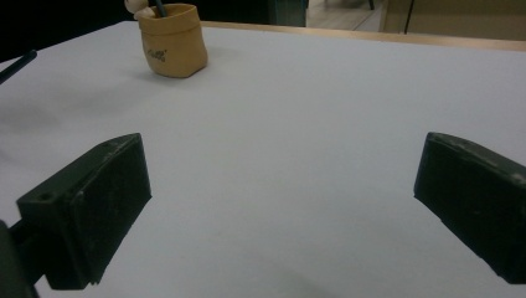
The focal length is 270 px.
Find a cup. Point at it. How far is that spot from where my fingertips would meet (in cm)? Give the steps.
Where the fingertips would meet: at (284, 164), depth ~ 11.2 cm
Cup: at (171, 40), depth ~ 32.7 cm
Ahead = object depth - fingertip depth = 32.7 - 11.2 = 21.5 cm
Right of the fingertips ~ -12.0 cm
Down from the fingertips ~ -13.9 cm
Straight-line distance = sqrt(ahead**2 + right**2 + down**2) = sqrt(21.5**2 + (-12.0)**2 + (-13.9)**2) = 28.3 cm
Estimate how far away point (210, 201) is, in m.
0.193
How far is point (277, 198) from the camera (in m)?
0.188
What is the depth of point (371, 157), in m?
0.209
